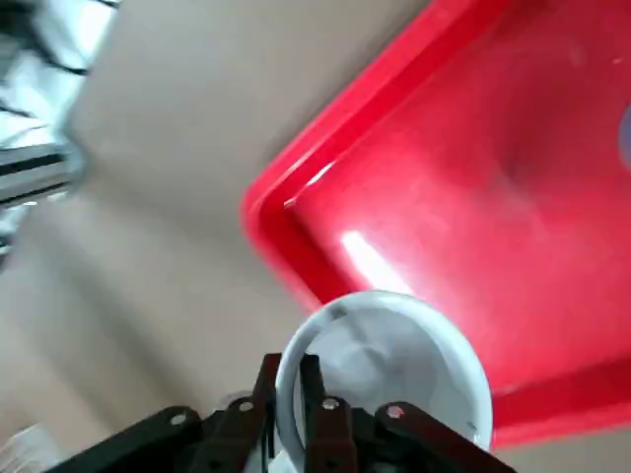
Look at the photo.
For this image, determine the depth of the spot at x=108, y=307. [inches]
18.7 inches
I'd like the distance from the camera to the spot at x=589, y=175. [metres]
0.210 metres
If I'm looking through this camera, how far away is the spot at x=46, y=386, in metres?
0.666 metres
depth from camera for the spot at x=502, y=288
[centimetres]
25.7 centimetres
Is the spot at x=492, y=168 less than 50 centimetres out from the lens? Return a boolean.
True
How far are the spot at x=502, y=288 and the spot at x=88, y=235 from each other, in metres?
0.425 metres
